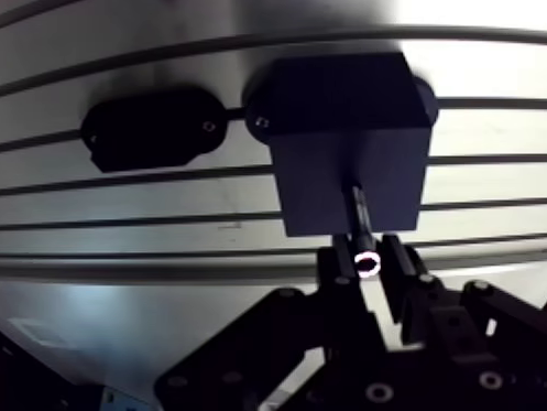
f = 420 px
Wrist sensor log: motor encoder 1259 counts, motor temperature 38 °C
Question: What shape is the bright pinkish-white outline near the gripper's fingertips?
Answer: A small ring

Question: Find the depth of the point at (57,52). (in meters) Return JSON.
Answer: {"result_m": 0.228}

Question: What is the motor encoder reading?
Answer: The motor encoder reads 1259 counts.

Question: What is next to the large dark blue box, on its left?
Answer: A flat black piece

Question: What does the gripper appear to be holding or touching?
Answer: The gripper's fingers appear to be closed around a thin, shiny rod.

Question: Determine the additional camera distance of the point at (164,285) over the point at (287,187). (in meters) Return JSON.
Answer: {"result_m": 0.196}

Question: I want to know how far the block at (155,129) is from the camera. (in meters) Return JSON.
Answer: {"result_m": 0.255}

